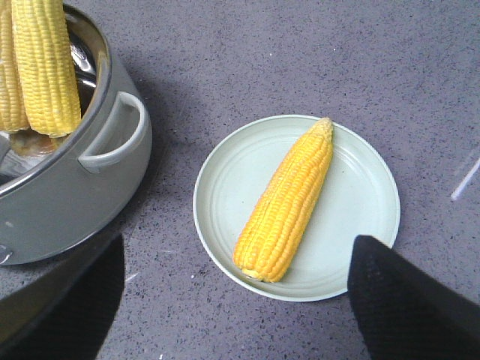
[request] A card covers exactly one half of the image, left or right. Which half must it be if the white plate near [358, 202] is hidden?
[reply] right
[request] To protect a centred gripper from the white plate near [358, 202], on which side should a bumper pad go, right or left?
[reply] right
